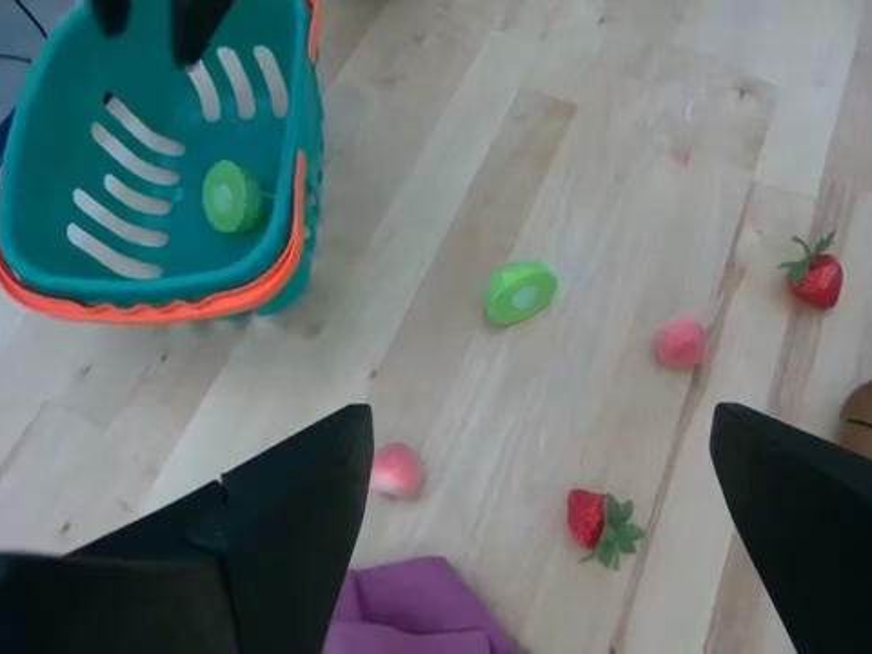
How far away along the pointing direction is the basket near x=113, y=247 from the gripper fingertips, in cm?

Approximately 28.1 cm

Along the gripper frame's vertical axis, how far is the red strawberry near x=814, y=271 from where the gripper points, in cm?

Down: 3.5 cm

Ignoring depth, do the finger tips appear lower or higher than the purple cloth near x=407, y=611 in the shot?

Higher

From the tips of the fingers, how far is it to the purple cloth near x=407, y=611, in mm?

Approximately 242 mm

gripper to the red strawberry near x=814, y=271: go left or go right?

Right

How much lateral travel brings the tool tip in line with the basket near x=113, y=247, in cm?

Left: 26.1 cm

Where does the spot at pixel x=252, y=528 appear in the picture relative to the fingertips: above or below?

Below

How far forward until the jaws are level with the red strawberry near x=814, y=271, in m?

Approximately 0.267 m

